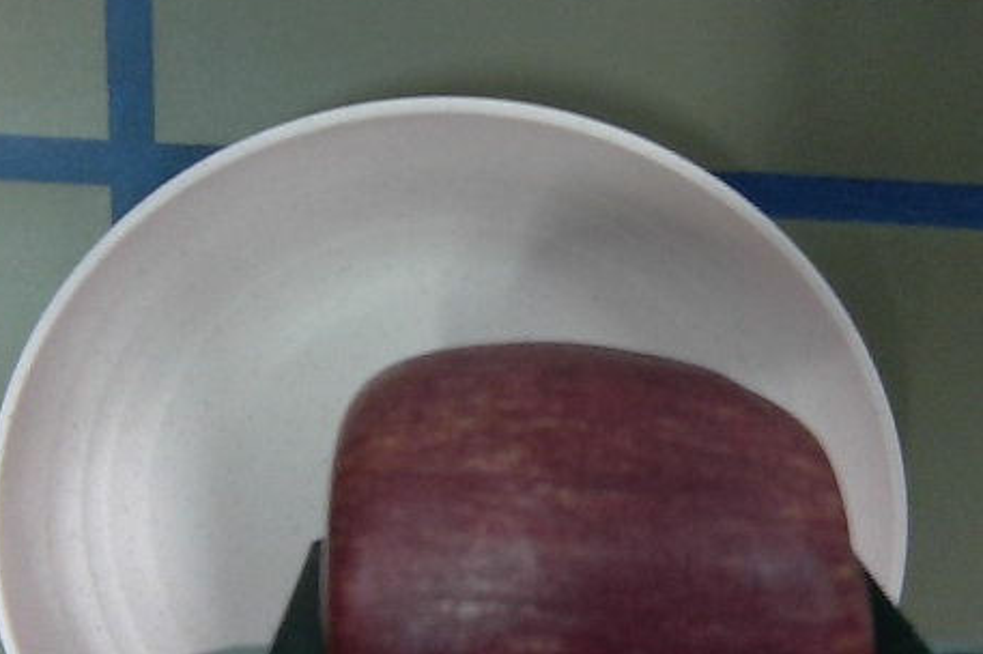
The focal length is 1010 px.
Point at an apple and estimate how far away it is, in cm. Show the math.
Pixel: (599, 627)
Edges: (325, 603), (867, 603)
Size in the image = 867 - 325 = 542 px
Real size ≈ 6.5 cm
Distance from the camera = focal length · real size / size in the image = 1010 · 6.5 / 542 = 12.1 cm
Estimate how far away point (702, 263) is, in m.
0.213
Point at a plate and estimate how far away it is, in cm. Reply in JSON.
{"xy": [353, 239], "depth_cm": 21.9}
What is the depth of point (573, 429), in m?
0.124
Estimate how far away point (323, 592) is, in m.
0.126
